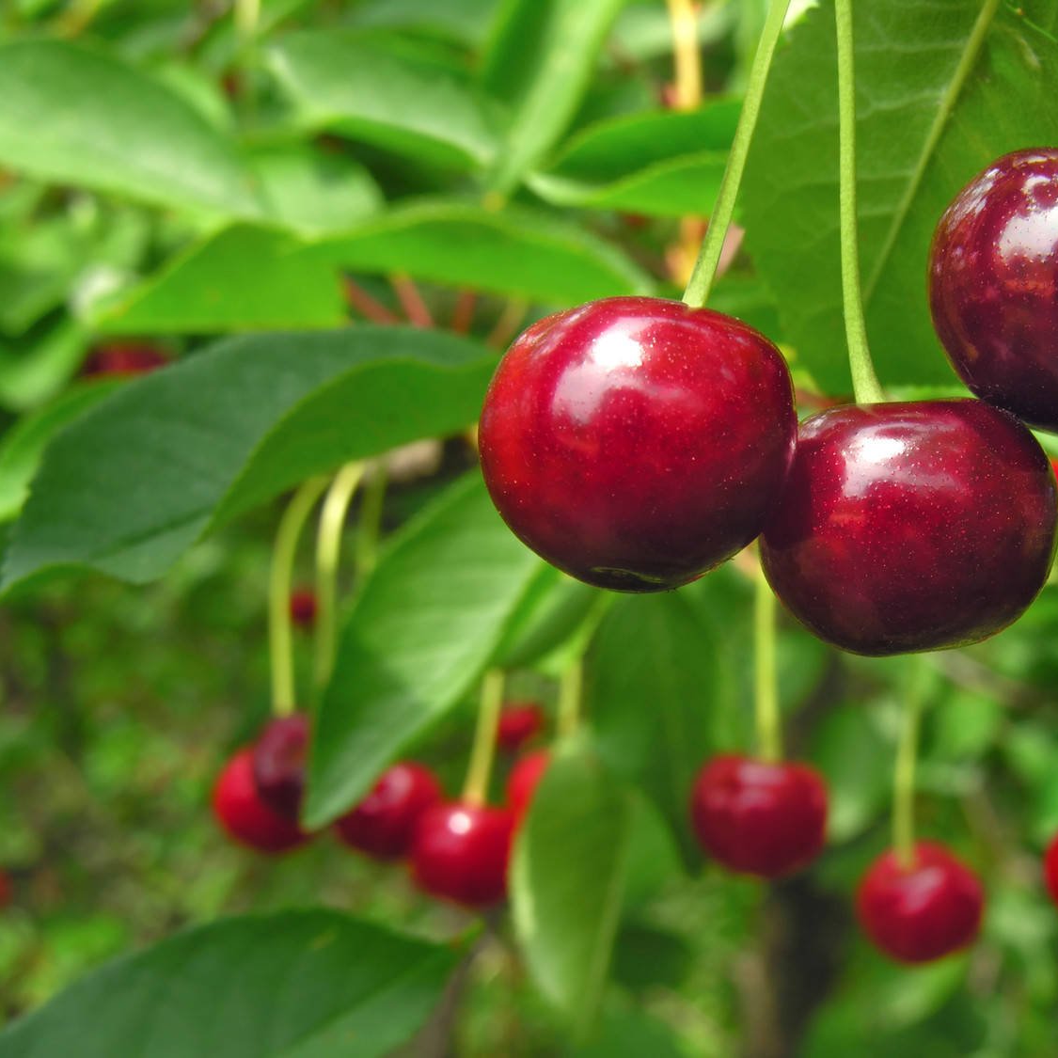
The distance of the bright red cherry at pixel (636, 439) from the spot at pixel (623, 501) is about 0.2 inches.
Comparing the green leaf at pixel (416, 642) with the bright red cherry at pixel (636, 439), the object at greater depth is the green leaf.
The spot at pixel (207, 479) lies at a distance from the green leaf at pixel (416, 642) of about 1.3 inches.
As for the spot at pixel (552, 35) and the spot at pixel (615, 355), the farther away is the spot at pixel (552, 35).
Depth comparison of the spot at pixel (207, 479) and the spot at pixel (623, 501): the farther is the spot at pixel (207, 479).
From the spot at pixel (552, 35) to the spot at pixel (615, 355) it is 4.9 inches.
